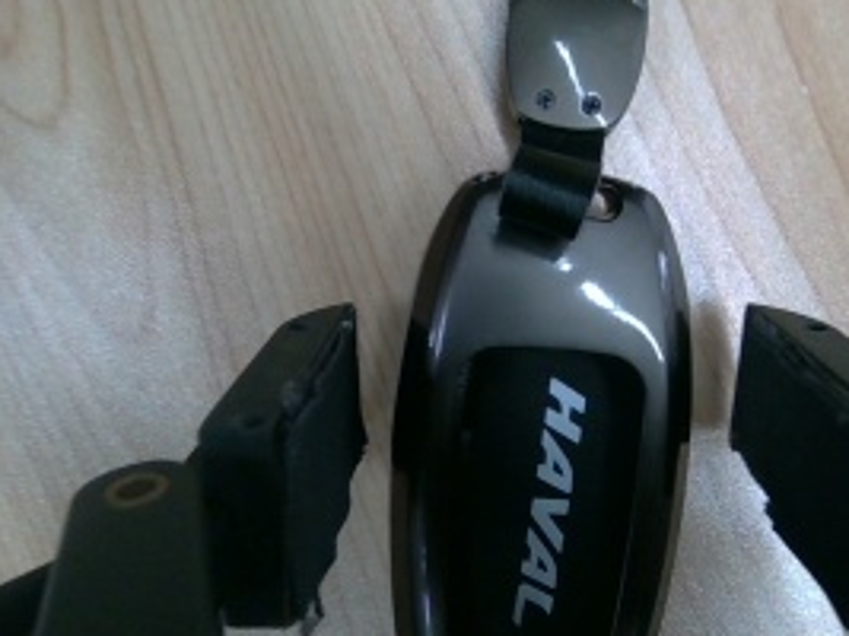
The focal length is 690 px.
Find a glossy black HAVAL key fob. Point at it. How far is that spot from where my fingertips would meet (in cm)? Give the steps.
Where the fingertips would meet: at (543, 354), depth ≈ 11.2 cm
Glossy black HAVAL key fob: at (542, 405), depth ≈ 9.6 cm
Ahead = object depth - fingertip depth = 9.6 - 11.2 = -1.6 cm
Right of the fingertips ≈ -0.1 cm
Down from the fingertips ≈ 0.6 cm
Total distance = √(ahead² + right² + down²) = √((-1.6)² + (-0.1)² + 0.6²) = 1.7 cm
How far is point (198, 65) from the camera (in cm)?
10.9
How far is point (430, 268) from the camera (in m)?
0.095
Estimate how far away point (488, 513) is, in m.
0.099
